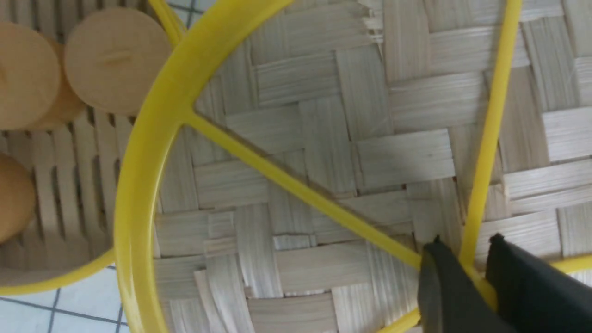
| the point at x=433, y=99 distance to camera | 5.5 in |
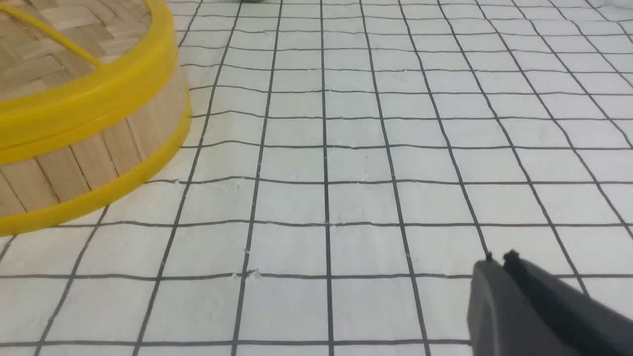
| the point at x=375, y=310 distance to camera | 9.5 in |
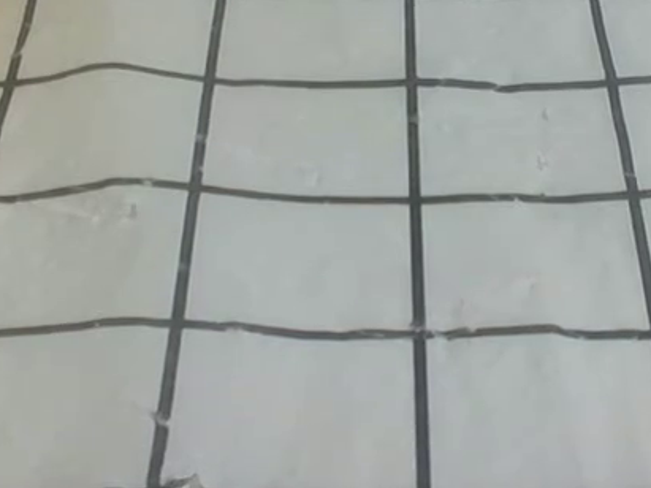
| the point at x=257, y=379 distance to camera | 11.0 in |
